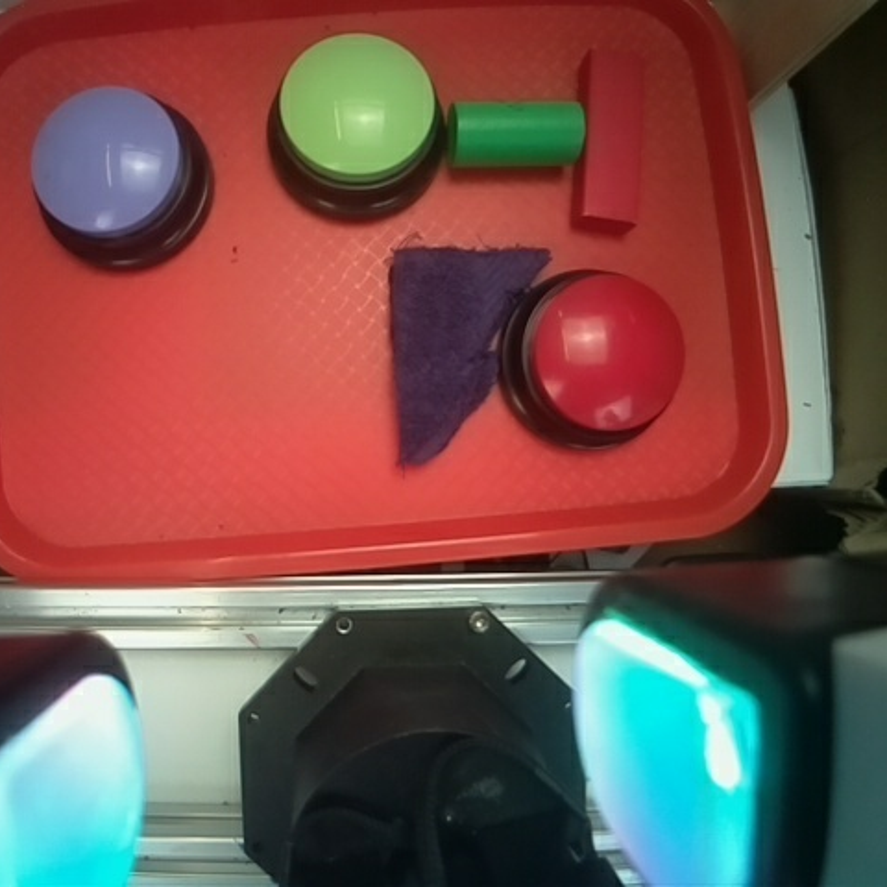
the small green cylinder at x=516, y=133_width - 3.1cm.
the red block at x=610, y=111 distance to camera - 29.6cm.
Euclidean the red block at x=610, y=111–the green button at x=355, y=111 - 13.0cm.
